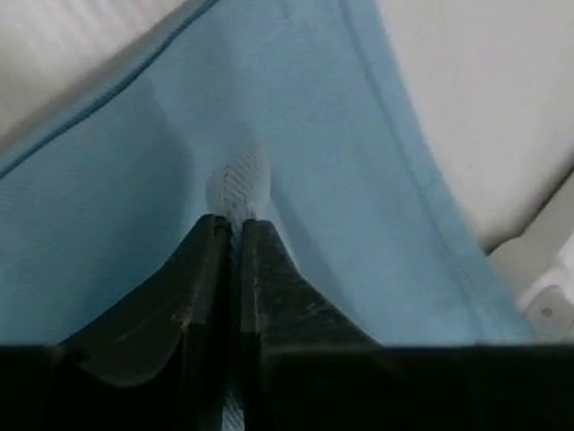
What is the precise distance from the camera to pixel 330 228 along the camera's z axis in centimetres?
25.2

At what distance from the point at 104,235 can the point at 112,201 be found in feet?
0.037

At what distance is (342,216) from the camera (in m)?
0.253

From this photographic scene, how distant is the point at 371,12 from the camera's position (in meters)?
0.217

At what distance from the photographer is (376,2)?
0.218 metres

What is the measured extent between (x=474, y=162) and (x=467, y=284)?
0.059 m

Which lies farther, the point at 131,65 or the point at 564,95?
the point at 564,95

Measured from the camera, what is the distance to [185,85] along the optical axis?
0.618 ft

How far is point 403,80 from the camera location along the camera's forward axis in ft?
0.797

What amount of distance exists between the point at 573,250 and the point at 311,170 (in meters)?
0.169

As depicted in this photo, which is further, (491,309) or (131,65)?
(491,309)

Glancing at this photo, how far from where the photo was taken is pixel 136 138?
187 mm

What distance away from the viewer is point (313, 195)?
0.239 metres

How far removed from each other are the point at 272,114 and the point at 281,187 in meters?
0.028

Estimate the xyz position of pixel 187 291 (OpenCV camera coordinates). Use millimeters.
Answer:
(-15, 11, 100)

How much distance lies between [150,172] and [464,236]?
0.542ft

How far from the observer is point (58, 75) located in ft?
0.543

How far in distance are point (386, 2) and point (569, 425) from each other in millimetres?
207

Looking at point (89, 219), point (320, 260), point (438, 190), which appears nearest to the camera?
point (89, 219)

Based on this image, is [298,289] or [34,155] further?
[34,155]

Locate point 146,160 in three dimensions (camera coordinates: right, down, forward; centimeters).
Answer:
(-4.1, -1.6, 19.3)

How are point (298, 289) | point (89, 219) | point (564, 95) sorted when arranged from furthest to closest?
point (564, 95) → point (89, 219) → point (298, 289)

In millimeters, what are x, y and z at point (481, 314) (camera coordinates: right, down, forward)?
(91, 46, 318)
